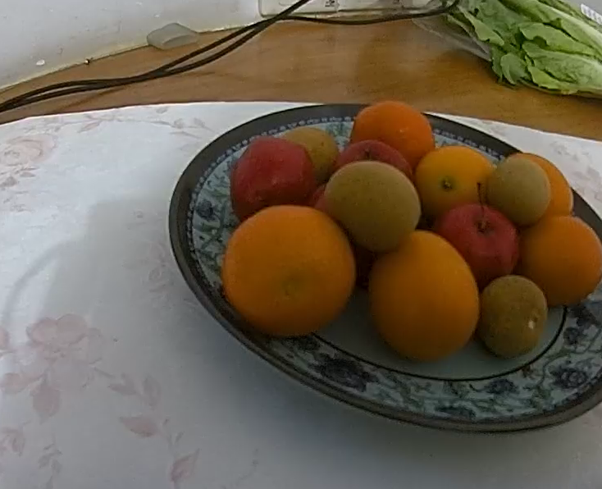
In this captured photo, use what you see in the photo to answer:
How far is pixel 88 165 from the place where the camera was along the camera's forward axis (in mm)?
232

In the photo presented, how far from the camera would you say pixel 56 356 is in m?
0.138

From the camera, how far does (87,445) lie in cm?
11.7

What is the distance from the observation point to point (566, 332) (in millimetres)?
156

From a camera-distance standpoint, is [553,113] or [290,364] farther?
[553,113]

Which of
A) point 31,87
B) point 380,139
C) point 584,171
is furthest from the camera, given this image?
point 31,87

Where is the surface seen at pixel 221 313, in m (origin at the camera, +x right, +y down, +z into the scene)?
(-0.021, 0.018, 0.130)

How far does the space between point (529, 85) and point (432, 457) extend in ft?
1.209

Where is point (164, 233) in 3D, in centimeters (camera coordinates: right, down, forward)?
(-5.1, -0.5, 18.8)

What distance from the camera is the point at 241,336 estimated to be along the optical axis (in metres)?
0.124

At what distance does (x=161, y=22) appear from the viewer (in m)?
0.396

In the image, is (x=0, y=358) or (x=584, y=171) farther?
(x=584, y=171)

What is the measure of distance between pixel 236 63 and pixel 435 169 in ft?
0.756

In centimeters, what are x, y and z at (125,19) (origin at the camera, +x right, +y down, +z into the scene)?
(-13.6, -19.5, 37.5)

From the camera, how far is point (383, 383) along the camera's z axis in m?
0.131

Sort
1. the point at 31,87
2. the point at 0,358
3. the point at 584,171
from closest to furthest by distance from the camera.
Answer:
1. the point at 0,358
2. the point at 584,171
3. the point at 31,87

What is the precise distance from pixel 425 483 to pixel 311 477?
0.100ft

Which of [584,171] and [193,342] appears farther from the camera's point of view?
[584,171]

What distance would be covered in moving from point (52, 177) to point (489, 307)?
0.198 m

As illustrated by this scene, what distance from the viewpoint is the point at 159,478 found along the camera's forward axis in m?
0.112

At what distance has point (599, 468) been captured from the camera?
0.123 meters

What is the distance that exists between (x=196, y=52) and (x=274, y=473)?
0.317 m
